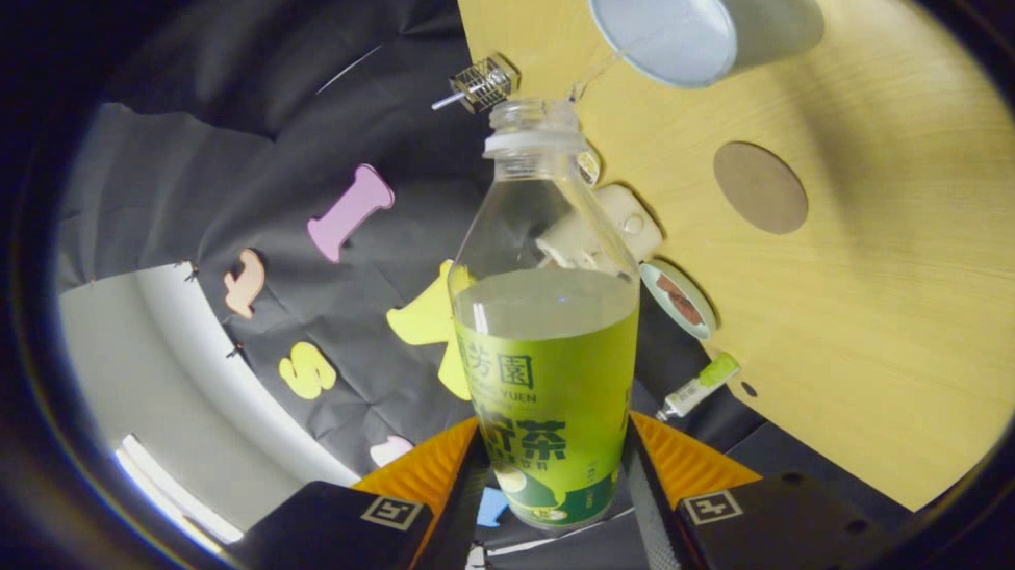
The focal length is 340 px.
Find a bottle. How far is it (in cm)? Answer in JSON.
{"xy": [544, 305], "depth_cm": 8.8}
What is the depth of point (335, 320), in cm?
83.0
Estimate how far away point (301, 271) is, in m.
0.802
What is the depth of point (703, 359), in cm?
82.8
